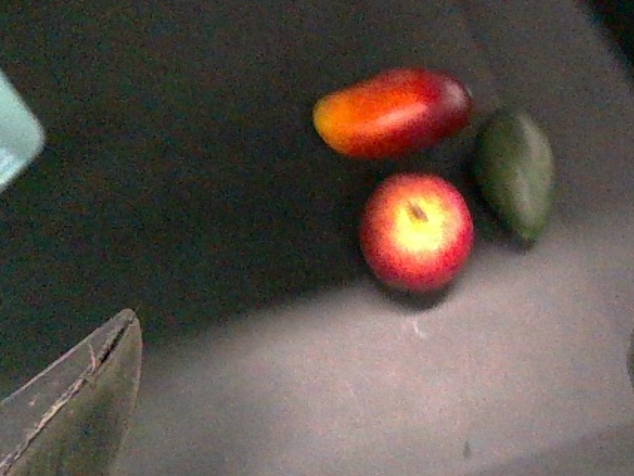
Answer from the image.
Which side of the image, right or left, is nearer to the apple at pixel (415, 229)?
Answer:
right
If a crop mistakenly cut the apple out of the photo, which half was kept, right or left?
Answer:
left
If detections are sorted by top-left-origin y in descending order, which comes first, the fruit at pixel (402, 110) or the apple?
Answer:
the apple
